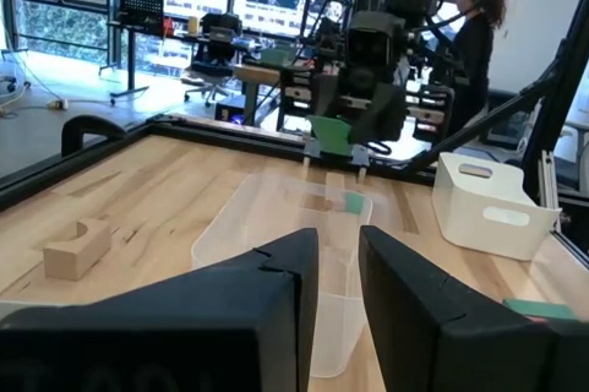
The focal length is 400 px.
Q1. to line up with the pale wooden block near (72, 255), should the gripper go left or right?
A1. left

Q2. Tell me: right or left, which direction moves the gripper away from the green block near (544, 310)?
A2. left

